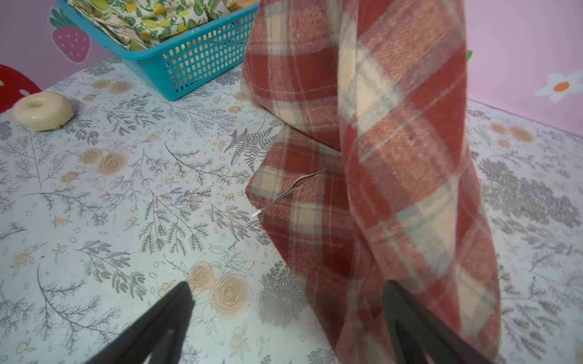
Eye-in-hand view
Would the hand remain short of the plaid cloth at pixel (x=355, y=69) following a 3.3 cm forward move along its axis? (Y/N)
Y
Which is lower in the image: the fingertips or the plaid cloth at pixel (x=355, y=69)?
the fingertips
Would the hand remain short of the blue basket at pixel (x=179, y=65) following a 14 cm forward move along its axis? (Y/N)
Y
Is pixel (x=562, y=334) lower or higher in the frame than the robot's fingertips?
lower
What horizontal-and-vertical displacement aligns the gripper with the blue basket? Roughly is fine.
left: 18 cm, up: 9 cm
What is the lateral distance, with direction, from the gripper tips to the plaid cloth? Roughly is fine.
right: 4 cm
